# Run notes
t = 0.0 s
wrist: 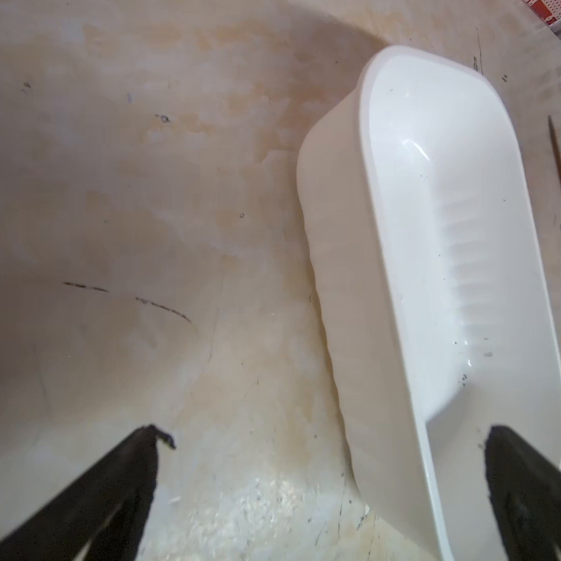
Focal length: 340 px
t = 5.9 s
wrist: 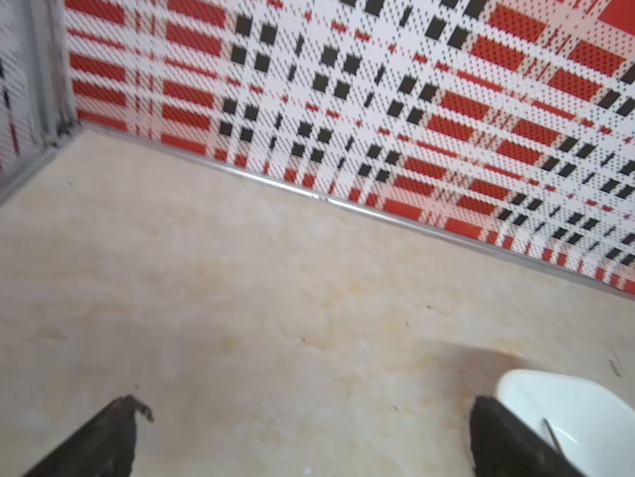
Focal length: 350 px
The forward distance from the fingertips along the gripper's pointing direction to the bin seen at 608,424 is 14 centimeters.
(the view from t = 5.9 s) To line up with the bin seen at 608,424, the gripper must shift right.
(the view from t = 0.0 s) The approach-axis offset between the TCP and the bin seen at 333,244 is 9 centimeters.
